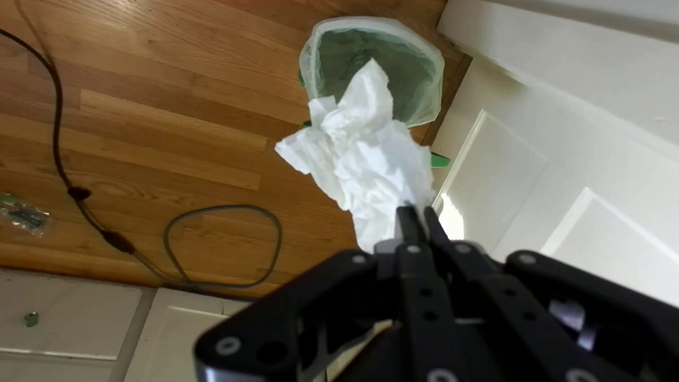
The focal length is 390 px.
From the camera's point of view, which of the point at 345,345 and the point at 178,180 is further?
the point at 178,180

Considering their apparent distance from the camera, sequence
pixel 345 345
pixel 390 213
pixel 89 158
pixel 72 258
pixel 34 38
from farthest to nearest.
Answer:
1. pixel 72 258
2. pixel 89 158
3. pixel 34 38
4. pixel 390 213
5. pixel 345 345

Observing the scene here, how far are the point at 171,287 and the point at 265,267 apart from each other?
1.002 feet

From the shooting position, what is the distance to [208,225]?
46.22 inches

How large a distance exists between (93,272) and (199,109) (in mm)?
637

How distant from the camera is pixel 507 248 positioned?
766mm

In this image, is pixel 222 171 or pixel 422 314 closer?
pixel 422 314

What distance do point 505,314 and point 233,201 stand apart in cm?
110.6

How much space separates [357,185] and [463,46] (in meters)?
0.787

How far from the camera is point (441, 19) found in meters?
0.948

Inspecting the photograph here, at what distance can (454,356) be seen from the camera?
73mm

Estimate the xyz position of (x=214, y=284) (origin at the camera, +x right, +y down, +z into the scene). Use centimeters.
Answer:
(-41.4, 31.2, 129.9)

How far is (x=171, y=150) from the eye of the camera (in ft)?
3.398

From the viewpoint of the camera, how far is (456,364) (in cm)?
7.2

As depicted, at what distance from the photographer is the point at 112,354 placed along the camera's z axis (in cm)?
102.9

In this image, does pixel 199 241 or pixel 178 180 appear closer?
pixel 178 180

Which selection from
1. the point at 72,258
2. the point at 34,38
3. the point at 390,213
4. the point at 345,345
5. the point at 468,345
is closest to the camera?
the point at 468,345

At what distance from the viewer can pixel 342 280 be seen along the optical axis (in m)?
0.109

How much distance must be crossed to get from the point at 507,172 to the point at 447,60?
1.219 feet

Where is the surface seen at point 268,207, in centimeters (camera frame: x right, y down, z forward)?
(-21.1, 5.0, 116.5)

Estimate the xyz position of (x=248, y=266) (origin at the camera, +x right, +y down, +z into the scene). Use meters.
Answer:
(-0.298, 0.246, 1.277)

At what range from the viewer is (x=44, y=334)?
1.018 m

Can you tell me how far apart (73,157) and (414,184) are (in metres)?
1.107
